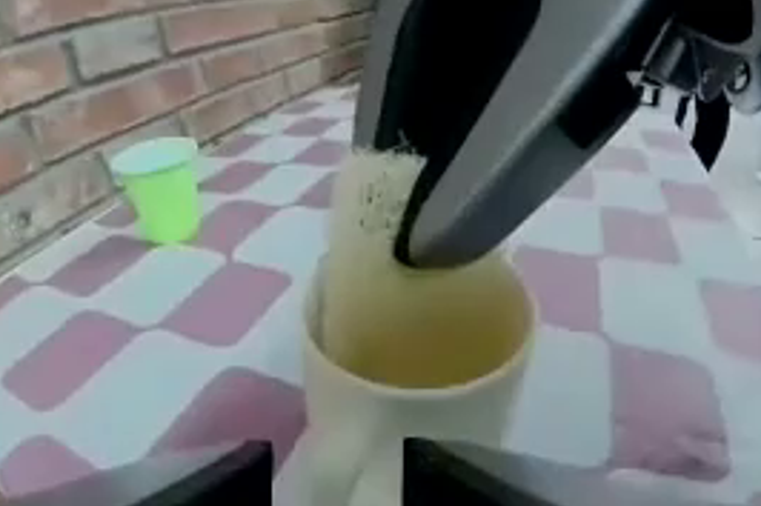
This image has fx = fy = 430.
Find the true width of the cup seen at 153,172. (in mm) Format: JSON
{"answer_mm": 59}

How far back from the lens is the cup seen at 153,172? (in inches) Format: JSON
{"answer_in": 12.7}

